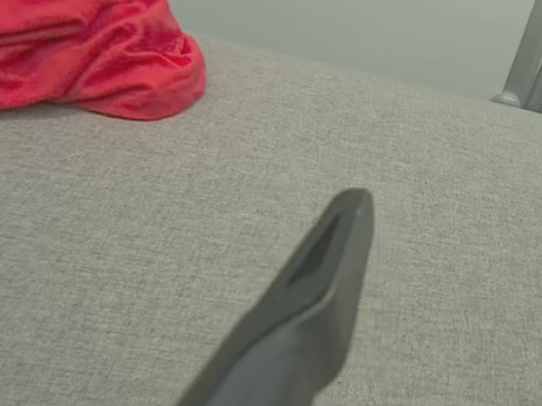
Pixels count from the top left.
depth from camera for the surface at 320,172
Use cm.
31.0
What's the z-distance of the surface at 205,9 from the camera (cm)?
73.0
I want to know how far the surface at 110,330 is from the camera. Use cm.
23.4
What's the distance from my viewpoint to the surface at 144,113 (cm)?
33.1
